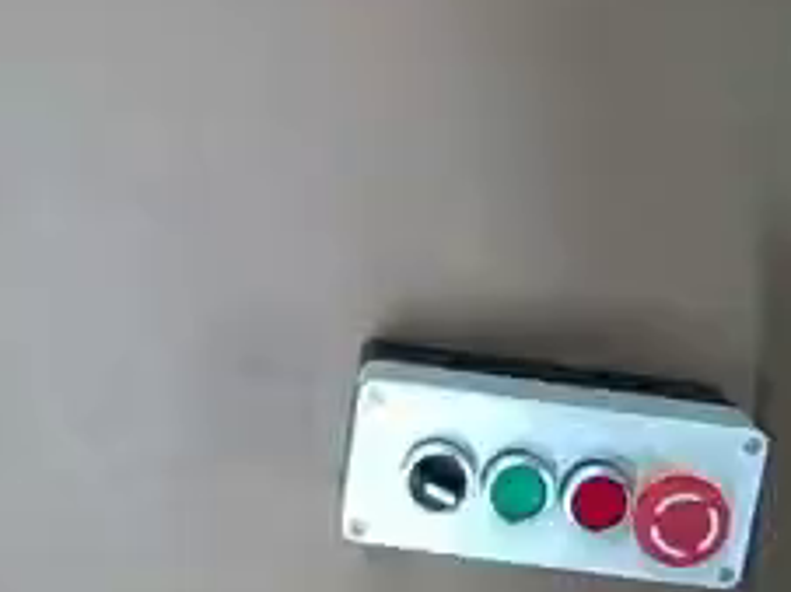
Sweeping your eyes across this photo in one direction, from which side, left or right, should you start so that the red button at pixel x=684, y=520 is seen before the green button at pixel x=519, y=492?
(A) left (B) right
B

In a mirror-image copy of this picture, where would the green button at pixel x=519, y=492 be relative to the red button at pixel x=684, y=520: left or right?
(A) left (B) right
B

